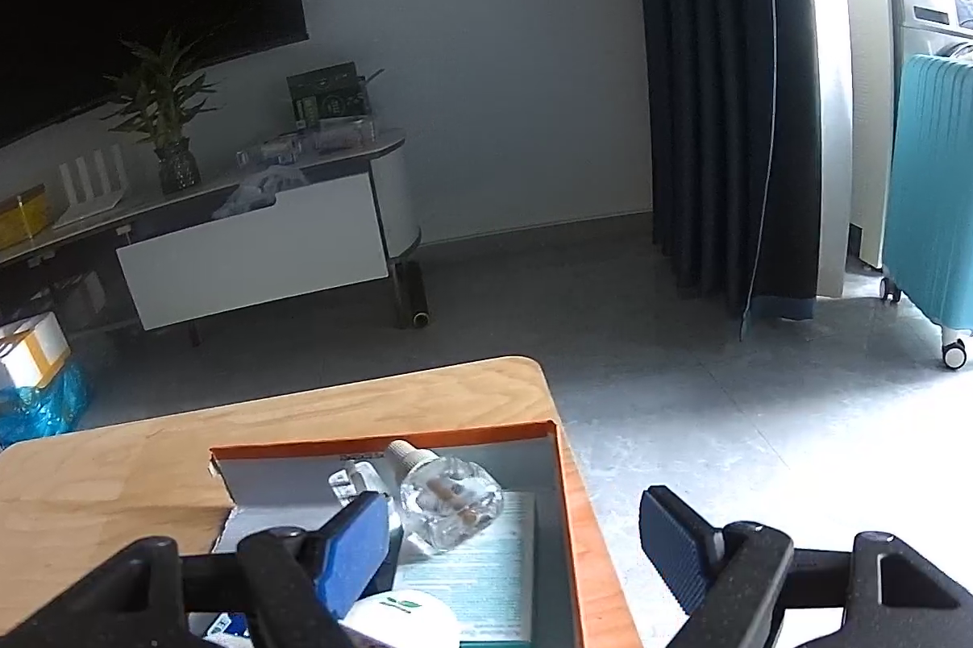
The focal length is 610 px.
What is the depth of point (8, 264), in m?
1.113
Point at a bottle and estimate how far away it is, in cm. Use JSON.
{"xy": [447, 498], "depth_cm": 28.6}
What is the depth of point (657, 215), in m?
1.519
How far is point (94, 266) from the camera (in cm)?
135.4
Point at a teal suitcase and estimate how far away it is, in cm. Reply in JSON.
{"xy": [971, 127], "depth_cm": 78.9}
